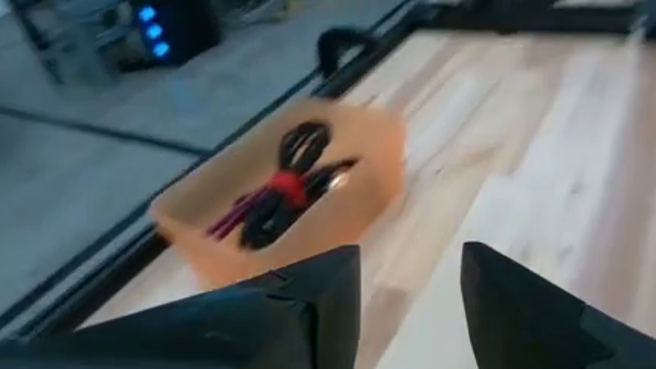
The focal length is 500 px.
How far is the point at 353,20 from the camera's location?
364.4 cm

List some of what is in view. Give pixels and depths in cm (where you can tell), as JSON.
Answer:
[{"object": "USB-C cables", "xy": [278, 194]}, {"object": "small orange tray", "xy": [374, 162], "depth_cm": 38.7}]

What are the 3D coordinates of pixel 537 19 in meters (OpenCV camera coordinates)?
(0.293, -0.231, 0.668)

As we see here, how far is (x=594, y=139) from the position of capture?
0.441 m

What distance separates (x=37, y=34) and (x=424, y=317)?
161.76 inches

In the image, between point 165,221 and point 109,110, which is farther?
point 109,110

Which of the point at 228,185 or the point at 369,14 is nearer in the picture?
the point at 228,185

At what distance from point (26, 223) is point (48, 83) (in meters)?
2.049

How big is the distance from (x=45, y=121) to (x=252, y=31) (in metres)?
1.609

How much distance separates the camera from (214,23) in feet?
12.373

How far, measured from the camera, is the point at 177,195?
383 mm

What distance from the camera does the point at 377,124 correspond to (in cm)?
44.2

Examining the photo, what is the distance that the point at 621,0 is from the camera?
65.8cm

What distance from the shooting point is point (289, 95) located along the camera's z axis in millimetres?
2830

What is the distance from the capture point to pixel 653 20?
0.564 metres

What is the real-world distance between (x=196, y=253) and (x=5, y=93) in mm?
4282

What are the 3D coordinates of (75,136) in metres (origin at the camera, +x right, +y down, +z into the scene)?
(-1.474, -0.282, 2.993)

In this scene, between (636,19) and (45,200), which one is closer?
(636,19)
